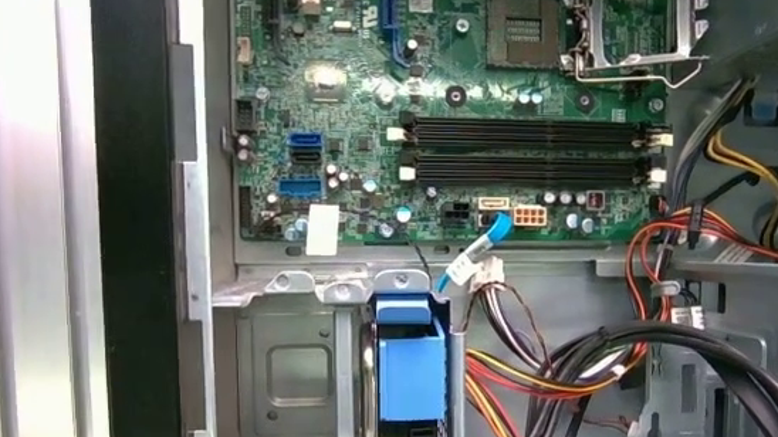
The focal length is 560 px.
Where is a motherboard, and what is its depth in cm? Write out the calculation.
Location: (409, 98)
Edges: (236, 91), (665, 91)
Span in pixels = 665 - 236 = 429 px
Actual span ≈ 24.6 cm
Distance from the camera = focal length * actual span / span in pixels = 560 * 24.6 / 429 = 32.1 cm
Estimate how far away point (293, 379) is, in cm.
33.0
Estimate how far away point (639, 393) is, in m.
0.358
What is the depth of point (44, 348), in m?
0.317
